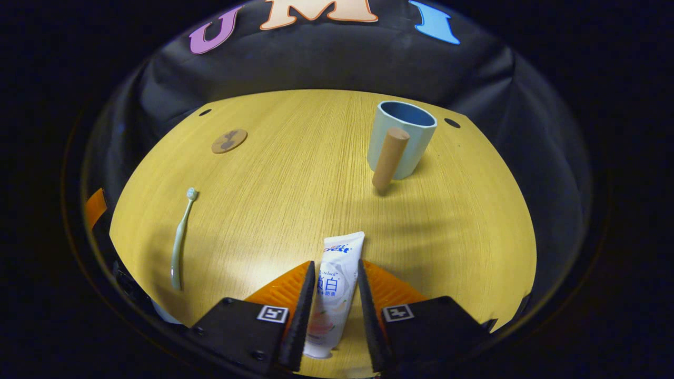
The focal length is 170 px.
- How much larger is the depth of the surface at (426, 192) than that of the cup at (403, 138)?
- 0.079 meters
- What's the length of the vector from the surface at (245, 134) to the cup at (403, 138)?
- 0.298 meters
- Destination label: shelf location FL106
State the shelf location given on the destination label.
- The shelf location is FL106.
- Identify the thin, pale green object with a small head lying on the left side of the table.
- It is a toothbrush.
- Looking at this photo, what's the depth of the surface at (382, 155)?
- 0.160 meters
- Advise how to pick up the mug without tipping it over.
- Grip the mug firmly by its brown handle and lift it straight up, keeping it upright.
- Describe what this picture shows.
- A gripper with black and orange fingers is at a white tube on a wooden table that also holds a toothbrush, a mug with a brown handle and a round brown disc, with colourful letters on the dark backdrop behind.
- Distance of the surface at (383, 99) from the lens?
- 0.435 meters
